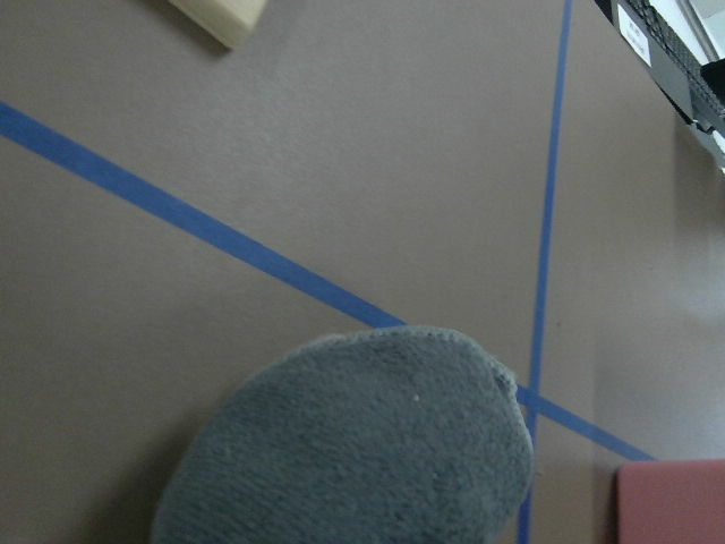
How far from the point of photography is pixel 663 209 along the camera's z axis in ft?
1.607

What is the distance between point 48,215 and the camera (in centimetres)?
16.2

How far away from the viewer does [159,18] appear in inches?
7.83

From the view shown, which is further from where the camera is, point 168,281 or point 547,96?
point 547,96

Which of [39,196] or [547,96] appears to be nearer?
[39,196]

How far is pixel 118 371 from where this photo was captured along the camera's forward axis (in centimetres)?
16.6

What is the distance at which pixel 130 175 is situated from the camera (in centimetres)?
18.1

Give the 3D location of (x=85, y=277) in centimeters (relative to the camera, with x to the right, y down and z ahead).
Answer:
(-8.8, 0.2, 16.5)

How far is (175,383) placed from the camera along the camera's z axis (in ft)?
0.578

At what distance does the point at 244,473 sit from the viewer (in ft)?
0.436

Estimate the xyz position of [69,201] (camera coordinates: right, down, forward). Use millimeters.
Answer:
(-94, -22, 167)

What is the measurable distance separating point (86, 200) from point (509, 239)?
23.2 cm

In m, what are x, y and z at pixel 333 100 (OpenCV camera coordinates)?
(-0.014, -0.081, 0.249)

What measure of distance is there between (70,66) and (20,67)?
0.015 meters

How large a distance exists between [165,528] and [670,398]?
1.323 feet

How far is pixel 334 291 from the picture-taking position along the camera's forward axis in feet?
0.742

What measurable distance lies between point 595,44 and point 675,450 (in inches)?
13.65

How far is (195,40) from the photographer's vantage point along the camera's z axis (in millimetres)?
207

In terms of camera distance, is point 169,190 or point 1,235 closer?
point 1,235

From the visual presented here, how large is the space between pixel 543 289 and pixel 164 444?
244 millimetres

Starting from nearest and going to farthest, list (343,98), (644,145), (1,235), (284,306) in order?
1. (1,235)
2. (284,306)
3. (343,98)
4. (644,145)

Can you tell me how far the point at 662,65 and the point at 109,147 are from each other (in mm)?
762

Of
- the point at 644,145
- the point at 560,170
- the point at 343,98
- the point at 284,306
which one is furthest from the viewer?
the point at 644,145
